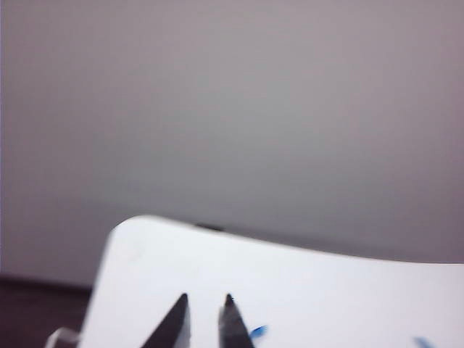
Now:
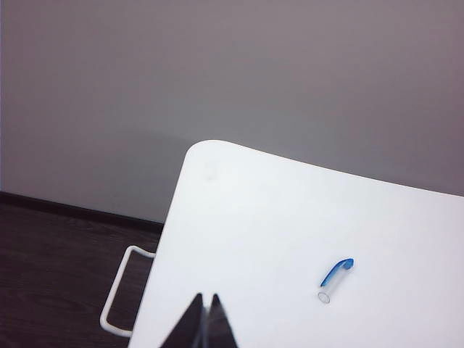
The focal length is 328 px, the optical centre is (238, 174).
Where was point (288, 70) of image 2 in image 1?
[216, 144]
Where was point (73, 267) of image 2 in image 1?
out of view
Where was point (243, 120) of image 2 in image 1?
[176, 187]
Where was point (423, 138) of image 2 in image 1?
[333, 200]
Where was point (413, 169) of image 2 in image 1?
[329, 227]
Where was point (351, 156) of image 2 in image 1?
[275, 217]
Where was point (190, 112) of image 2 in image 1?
[123, 179]
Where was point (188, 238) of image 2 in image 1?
[111, 323]
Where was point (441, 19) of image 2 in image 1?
[337, 107]
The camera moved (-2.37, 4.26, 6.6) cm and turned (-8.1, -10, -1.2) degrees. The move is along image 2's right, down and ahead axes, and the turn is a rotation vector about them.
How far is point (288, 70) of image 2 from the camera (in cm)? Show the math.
Match in image 1: (216, 144)
Lens distortion: small
Corrected for the turn = (216, 144) rotated by (8.1, 10, 1.2) degrees = (275, 96)
Shift in y = 96 - 70 = 26 px
Pixels from centre = 96 - 174 = -78 px
Depth = (focal length · move down - pixels from centre · move ahead) / shift = (328 · 4.26 - (-78) · 6.6) / 26 = (1397.28 - (-514.8)) / 26 = 1912.08 / 26 = 73.5 cm
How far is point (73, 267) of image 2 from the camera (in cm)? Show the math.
Match in image 1: out of view, so can't triangulate
Depth ≈ 105.8 cm
